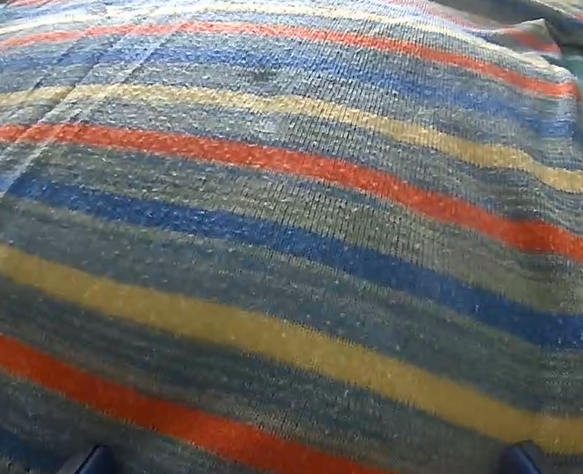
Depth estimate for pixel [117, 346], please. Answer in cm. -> Around 10.2 cm.
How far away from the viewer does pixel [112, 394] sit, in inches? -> 3.8 in from the camera.
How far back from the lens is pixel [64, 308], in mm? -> 107 mm from the camera.
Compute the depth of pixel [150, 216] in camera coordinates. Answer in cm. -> I'd say 12.1 cm.
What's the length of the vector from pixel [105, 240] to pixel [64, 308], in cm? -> ~2.2 cm
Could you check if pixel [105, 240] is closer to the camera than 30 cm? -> yes
